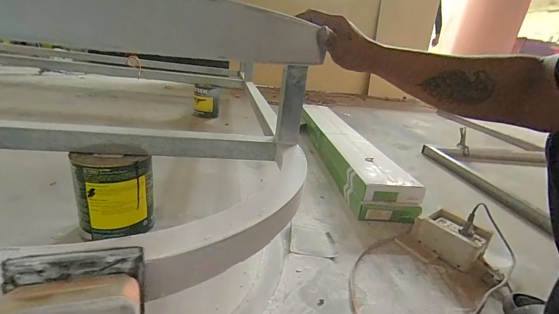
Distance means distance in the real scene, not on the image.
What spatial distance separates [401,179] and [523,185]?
0.80m

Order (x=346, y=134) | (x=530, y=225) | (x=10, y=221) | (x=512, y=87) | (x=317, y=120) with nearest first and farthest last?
(x=512, y=87), (x=10, y=221), (x=530, y=225), (x=346, y=134), (x=317, y=120)

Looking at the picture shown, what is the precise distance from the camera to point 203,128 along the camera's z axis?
1753 millimetres

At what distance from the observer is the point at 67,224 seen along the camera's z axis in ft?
2.21

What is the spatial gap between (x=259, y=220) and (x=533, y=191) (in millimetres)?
1413

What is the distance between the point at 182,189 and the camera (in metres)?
0.90

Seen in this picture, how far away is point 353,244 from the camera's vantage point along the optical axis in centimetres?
75.0

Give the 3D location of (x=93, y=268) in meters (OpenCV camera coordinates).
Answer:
(-0.163, 0.098, 0.246)

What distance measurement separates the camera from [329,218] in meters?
0.86

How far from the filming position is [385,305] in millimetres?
578

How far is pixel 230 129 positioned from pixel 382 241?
1.32 metres

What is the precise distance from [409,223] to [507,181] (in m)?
0.80

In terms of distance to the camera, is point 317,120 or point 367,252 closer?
point 367,252

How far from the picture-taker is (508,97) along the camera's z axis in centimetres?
38.3

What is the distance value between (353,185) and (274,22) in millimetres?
708

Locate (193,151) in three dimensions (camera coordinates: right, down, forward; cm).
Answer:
(-20.5, -1.3, 66.8)

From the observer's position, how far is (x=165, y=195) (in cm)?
87.0

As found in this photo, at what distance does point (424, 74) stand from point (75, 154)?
69.0 cm

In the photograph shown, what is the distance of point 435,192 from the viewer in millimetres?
1154

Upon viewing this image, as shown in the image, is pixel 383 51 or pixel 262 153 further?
pixel 262 153

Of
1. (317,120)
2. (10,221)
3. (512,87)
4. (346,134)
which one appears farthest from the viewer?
(317,120)

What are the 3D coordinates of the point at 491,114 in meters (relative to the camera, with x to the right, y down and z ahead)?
(0.306, -0.061, 0.402)

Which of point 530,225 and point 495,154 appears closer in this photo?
point 530,225
